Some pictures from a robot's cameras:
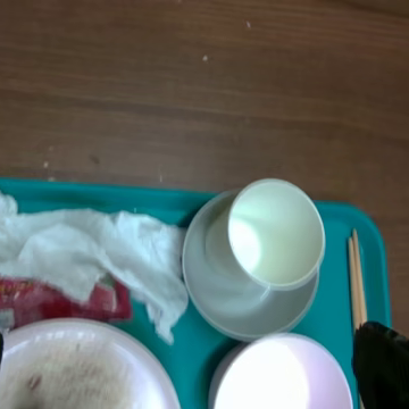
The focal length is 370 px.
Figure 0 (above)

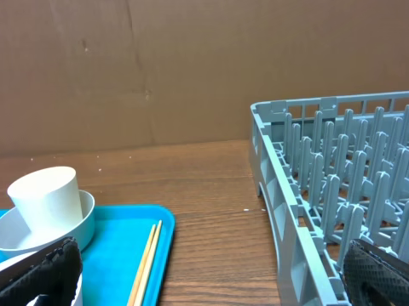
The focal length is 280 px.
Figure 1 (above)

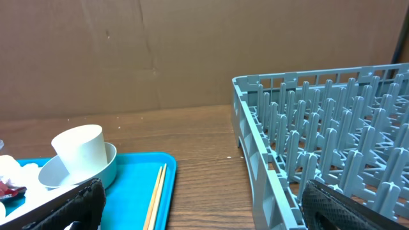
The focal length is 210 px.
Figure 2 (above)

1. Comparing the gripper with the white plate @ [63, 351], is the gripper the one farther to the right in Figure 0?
yes
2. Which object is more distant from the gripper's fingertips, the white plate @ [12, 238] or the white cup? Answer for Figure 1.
the white plate
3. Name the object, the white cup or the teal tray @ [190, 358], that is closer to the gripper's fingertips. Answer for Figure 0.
the white cup
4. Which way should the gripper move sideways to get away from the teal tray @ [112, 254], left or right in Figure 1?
right
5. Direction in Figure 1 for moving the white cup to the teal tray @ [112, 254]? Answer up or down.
down
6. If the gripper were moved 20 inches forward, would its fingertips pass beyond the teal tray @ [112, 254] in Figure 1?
yes
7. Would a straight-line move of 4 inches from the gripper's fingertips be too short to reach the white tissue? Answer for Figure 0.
yes
